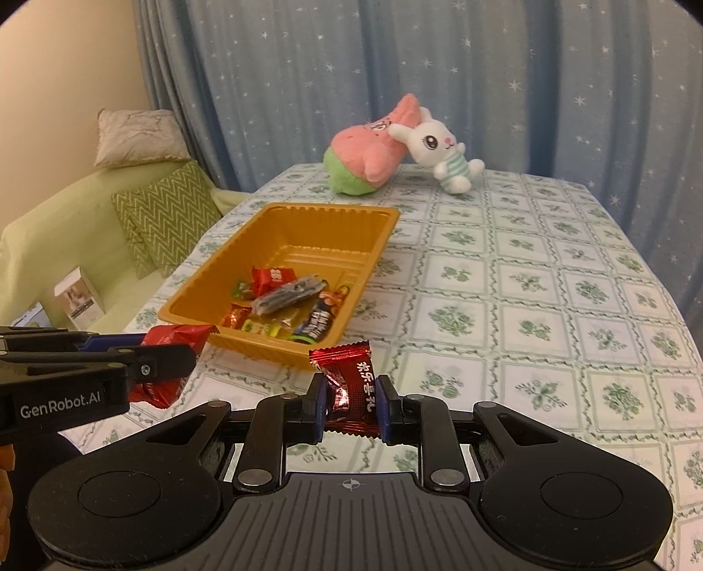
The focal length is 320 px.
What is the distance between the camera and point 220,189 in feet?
4.22

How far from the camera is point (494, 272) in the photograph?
40.9 cm

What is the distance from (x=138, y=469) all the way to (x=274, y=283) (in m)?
0.36

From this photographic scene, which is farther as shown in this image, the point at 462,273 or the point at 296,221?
the point at 296,221

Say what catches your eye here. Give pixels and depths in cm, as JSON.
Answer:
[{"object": "tabletop", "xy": [527, 286], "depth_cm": 38.3}, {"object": "dark red candy", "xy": [351, 387], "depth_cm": 13.8}]

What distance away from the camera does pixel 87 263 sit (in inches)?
38.54

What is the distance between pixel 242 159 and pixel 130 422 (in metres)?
1.27

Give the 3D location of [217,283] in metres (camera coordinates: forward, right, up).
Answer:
(0.391, -0.167, 0.026)

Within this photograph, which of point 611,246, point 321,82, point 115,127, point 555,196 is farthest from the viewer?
point 115,127

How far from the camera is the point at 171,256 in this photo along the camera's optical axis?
112.3 centimetres

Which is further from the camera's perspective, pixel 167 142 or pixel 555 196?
pixel 167 142

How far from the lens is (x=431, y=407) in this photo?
0.293 feet

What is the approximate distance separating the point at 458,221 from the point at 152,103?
1648 mm

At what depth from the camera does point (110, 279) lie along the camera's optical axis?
108.5 centimetres

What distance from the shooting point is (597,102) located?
0.51 meters

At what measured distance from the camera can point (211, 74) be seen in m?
1.03

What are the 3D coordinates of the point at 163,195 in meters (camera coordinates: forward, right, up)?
(1.086, -0.729, 0.423)

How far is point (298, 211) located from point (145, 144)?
43.00 inches
